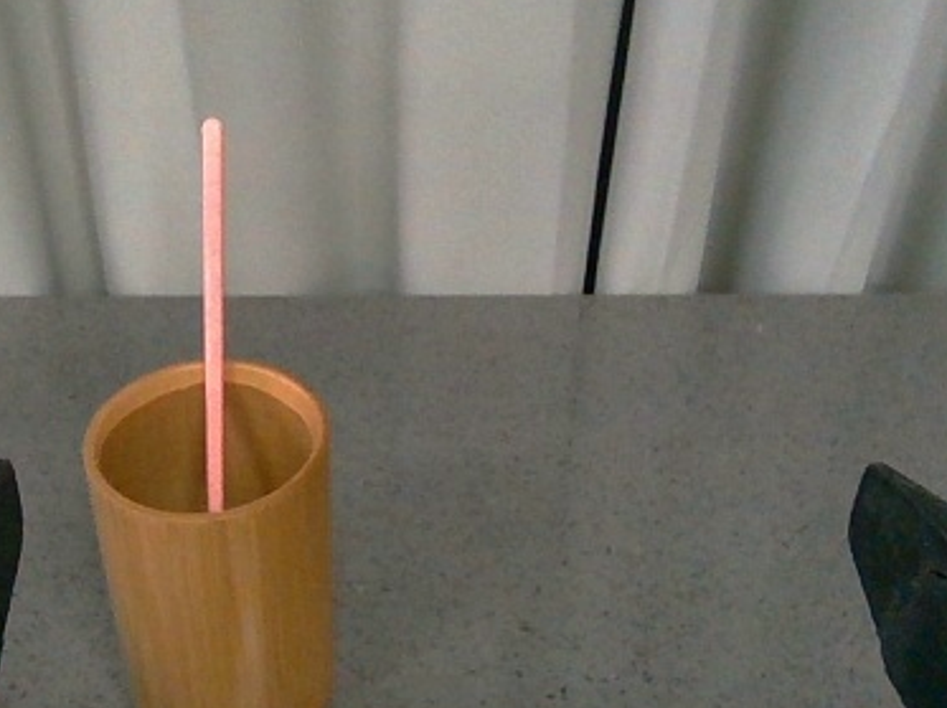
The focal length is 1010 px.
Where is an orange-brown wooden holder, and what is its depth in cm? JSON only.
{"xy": [222, 595], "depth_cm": 31.7}
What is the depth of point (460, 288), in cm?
65.6
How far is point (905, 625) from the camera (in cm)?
9.1
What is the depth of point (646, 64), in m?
0.58
